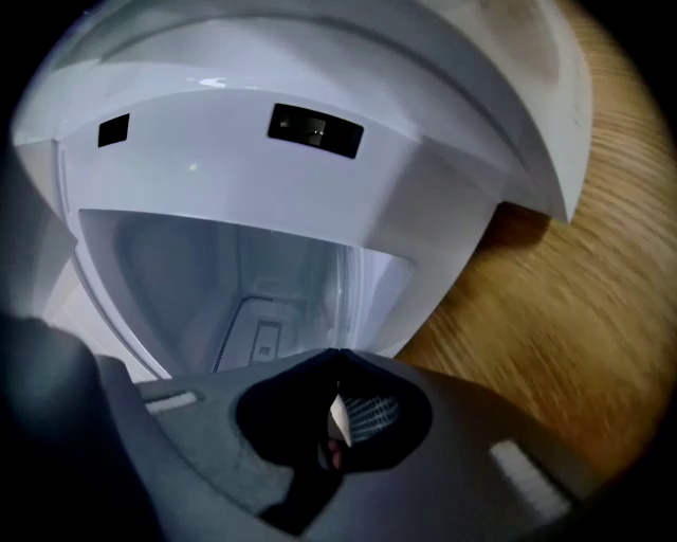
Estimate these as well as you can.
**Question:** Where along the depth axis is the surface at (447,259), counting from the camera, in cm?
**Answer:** 6.1 centimetres

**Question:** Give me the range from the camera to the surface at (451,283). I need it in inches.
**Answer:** 2.7 inches

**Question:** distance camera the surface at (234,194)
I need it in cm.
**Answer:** 4.2 centimetres

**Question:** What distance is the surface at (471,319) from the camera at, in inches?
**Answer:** 2.7 inches

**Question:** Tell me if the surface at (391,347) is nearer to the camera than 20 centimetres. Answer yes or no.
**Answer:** Yes

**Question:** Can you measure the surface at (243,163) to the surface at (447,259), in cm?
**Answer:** 8.3 centimetres

